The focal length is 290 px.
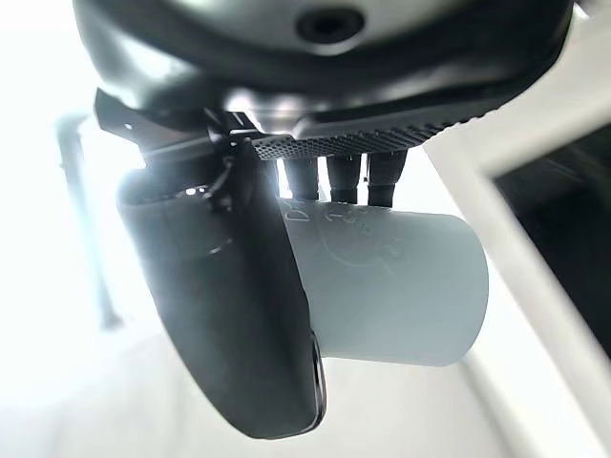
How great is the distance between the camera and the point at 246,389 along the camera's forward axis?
0.256 ft

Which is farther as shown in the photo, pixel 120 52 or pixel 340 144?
pixel 340 144

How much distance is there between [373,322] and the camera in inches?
4.12

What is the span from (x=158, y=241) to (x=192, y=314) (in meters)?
0.019

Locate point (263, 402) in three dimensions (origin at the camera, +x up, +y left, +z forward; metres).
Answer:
(-0.046, 0.012, 0.080)

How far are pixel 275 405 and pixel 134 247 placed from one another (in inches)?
2.25

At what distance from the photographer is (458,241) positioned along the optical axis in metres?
0.122

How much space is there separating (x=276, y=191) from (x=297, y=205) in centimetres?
2.5

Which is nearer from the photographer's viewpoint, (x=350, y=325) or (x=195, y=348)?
(x=195, y=348)

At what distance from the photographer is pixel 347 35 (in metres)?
0.043

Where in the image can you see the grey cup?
(391, 287)

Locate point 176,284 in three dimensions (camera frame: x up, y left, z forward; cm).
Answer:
(-1.1, 2.9, 6.5)

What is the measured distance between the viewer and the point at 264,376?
0.078m

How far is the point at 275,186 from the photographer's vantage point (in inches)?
4.63

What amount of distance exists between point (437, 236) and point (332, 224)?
4.5cm

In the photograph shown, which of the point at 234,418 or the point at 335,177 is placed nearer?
the point at 234,418

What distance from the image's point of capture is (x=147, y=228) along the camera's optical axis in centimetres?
5.9

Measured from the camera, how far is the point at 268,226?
69 millimetres
